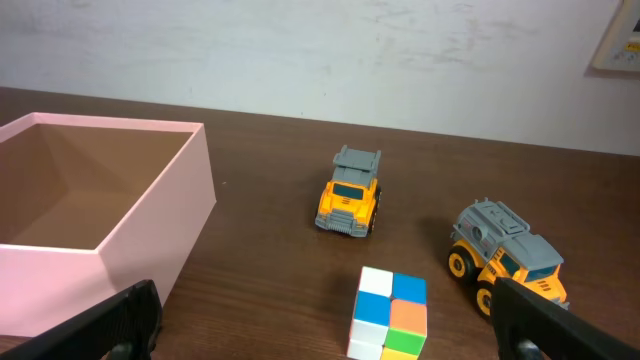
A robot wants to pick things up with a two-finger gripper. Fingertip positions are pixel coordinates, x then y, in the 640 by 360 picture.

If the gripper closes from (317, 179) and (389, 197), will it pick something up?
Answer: Yes

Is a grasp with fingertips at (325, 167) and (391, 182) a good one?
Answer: Yes

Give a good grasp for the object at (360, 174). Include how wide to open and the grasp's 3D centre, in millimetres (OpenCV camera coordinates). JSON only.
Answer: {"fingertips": [[320, 181], [383, 197]], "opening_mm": 73, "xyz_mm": [39, 12, 364]}

